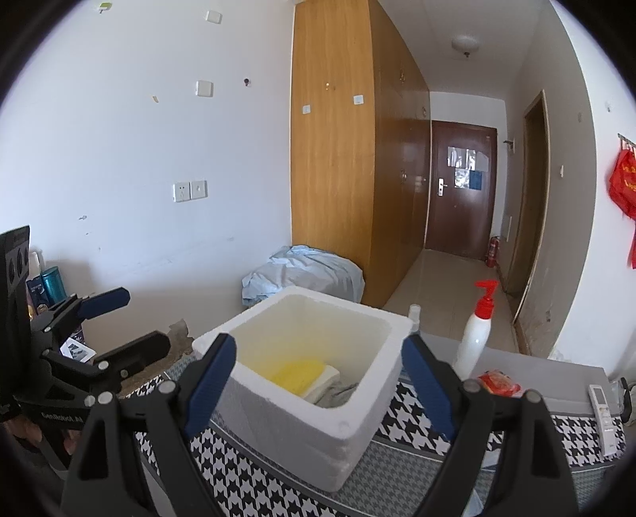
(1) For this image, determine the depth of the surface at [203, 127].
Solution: About 3.0 feet from the camera.
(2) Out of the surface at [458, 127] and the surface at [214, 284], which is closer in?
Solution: It looks like the surface at [214, 284] is nearer.
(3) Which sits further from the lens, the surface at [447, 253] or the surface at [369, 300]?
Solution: I think the surface at [447, 253].
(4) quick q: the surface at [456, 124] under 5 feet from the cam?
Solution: no
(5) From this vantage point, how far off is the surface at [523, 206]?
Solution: Maybe 5.9 feet.
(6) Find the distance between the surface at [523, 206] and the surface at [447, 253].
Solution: Looks like 5.4 feet.
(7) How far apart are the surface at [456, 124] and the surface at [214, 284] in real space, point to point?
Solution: My estimate is 12.2 feet.
